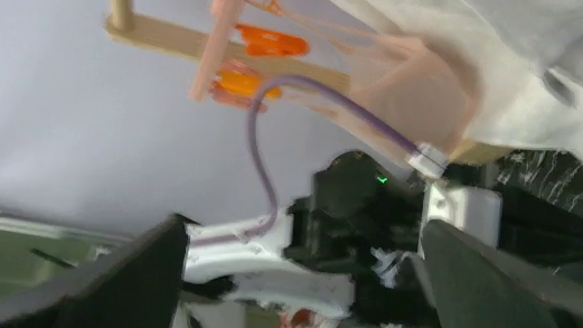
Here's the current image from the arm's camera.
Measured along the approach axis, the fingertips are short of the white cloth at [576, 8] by 22.6 centimetres.
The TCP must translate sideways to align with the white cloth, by 21.2 centimetres right.
